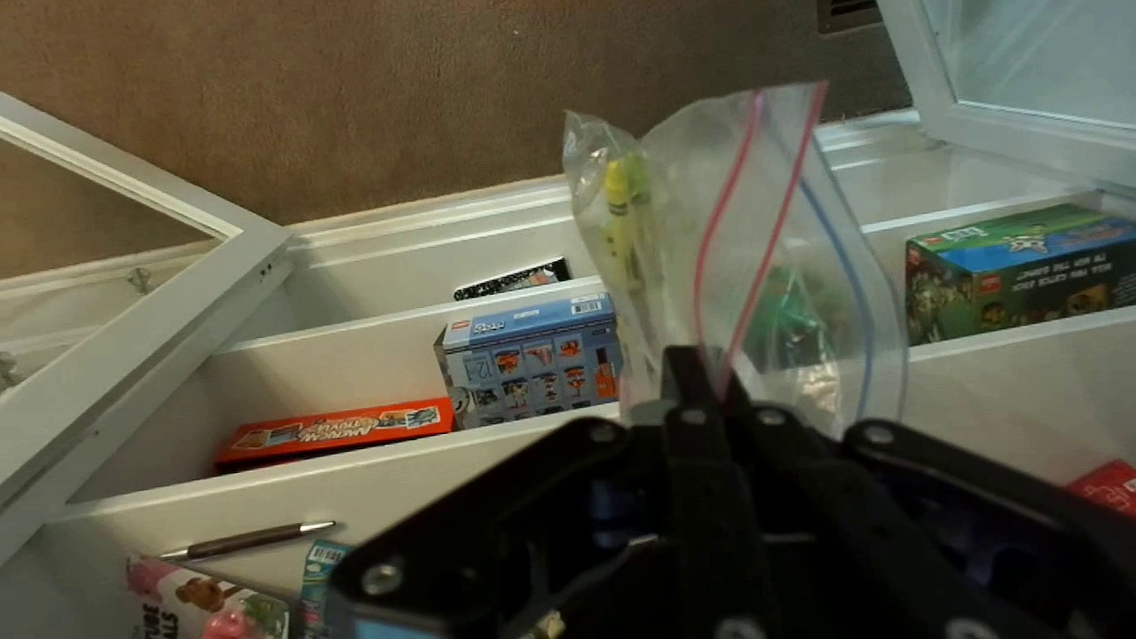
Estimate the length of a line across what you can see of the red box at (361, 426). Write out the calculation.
Physical span ≈ 27.5 cm
Edges: (222, 448), (454, 412)
Span in pixels = √((454 − 222)² + (448 − 412)²) = 235 px
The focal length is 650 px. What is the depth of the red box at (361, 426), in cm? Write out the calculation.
Depth = focal length × physical span / span in pixels = 650 × 27.5 / 235 = 76.1 cm
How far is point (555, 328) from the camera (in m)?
0.711
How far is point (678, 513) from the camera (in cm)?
9.3
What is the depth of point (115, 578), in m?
0.522
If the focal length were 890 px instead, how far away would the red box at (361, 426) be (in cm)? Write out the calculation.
Depth = focal length × physical span / span in pixels = 890 × 27.5 / 235 = 104.1 cm
